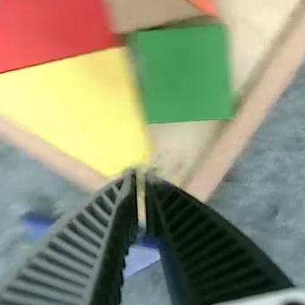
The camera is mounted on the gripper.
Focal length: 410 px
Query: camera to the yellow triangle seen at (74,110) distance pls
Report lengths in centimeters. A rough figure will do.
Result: about 15 centimeters
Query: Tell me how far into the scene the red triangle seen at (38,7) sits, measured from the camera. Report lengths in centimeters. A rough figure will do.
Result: about 14 centimeters
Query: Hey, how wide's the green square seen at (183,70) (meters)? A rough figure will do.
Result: about 0.03 meters
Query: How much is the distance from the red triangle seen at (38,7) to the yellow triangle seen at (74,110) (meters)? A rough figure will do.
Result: about 0.04 meters
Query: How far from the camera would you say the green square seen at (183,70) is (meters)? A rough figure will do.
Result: about 0.14 meters
